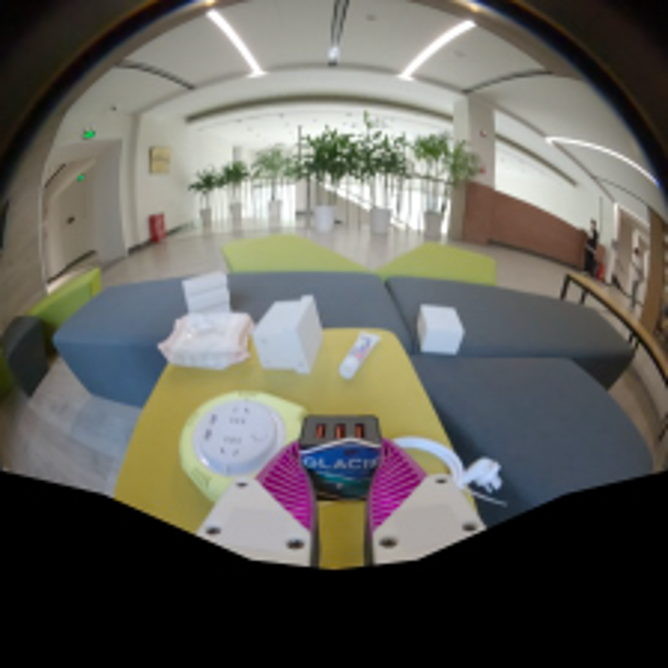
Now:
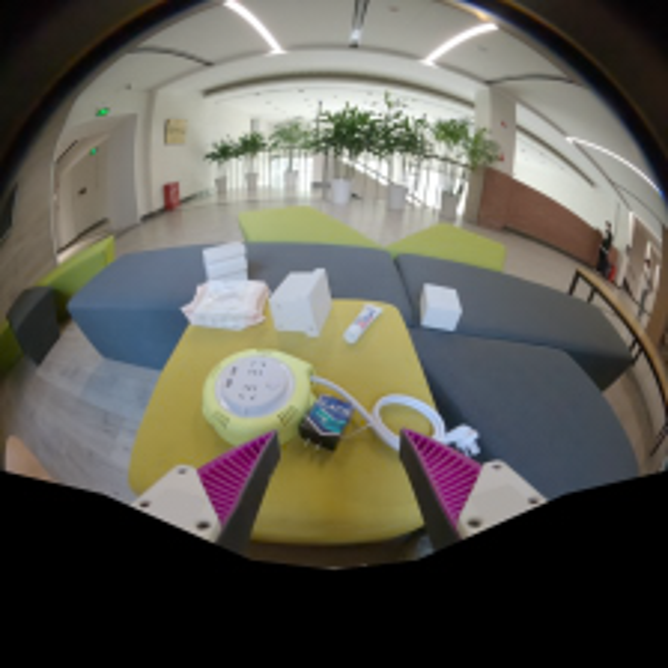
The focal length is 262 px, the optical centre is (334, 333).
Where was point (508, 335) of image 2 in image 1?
[513, 351]
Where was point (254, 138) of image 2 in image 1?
[237, 168]
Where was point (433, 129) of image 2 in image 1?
[413, 147]
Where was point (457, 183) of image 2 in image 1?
[440, 201]
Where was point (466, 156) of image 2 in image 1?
[448, 172]
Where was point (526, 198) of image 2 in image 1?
[509, 208]
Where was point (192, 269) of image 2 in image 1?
[174, 302]
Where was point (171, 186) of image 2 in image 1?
[156, 217]
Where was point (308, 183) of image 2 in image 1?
[292, 212]
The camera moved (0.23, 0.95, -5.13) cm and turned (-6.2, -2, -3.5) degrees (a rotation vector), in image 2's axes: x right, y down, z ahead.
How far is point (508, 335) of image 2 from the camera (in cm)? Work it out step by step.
Match in image 1: (513, 351)
Lens distortion: too large to triangulate
Estimated depth ≈ 55.7 cm
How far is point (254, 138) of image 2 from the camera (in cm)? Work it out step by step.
Match in image 1: (237, 168)
Lens distortion: too large to triangulate
Estimated depth ≈ 421.5 cm
